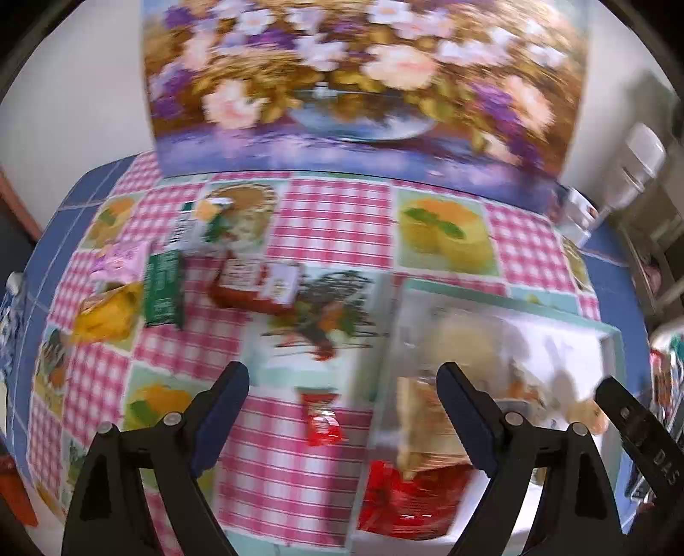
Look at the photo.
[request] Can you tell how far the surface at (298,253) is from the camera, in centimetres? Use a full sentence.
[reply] In camera coordinates, the surface at (298,253) has a depth of 25.5 centimetres.
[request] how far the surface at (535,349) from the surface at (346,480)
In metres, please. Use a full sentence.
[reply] The vector from the surface at (535,349) to the surface at (346,480) has a length of 0.213 metres.
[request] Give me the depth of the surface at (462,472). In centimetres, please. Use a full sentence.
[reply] The surface at (462,472) is at a depth of 13.2 centimetres.
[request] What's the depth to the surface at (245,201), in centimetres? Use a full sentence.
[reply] The surface at (245,201) is at a depth of 29.1 centimetres.
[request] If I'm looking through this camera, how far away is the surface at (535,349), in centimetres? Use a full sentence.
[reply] The surface at (535,349) has a depth from the camera of 20.5 centimetres.
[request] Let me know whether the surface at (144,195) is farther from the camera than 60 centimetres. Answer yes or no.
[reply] No
